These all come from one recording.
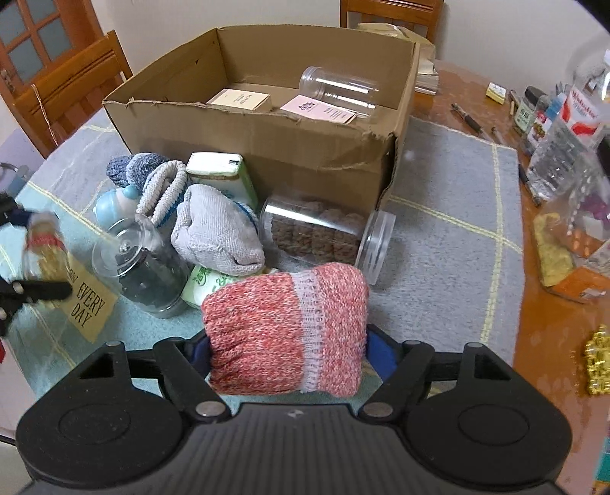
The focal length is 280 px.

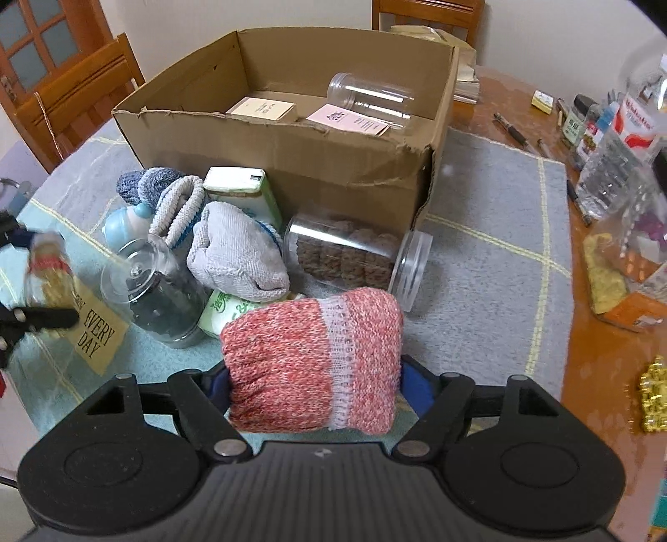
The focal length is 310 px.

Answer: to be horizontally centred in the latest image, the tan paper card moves right.
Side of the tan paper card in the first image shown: left.
